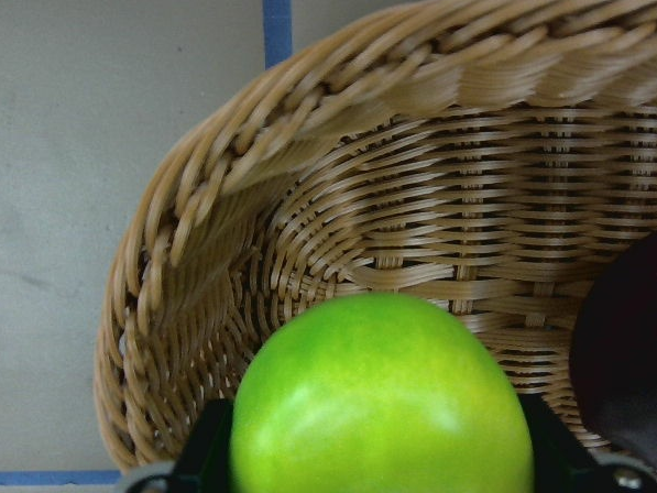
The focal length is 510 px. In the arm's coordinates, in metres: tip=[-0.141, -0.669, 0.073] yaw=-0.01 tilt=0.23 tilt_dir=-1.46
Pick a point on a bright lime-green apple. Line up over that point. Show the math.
Bright lime-green apple: at (372, 394)
Spot straight below the gripper: (356, 322)
Offset right in the image ≈ -0.003 m
Offset up in the image ≈ 0.035 m (measured in the arm's xy plane; from this camera angle, the point appears below the landing spot)
Image right, in the arm's axes = (cos(yaw), sin(yaw)) = (cos(-0.01), sin(-0.01)) = (1.000, -0.010)
Image up, in the arm's axes = (-sin(yaw), cos(yaw)) = (0.010, 1.000)
Move = offset right · image right + offset up · image up = -0.003 · (1.000, -0.010) + 0.035 · (0.010, 1.000) = (-0.003, 0.035) m
New position = tip + move = (-0.141, -0.669) + (-0.003, 0.035) = (-0.144, -0.634) m
Distance to move = √((-0.003)² + 0.035²) = 0.035 m
Lined up already (within 0.02 m)? 0.035 ≥ 0.02, so no
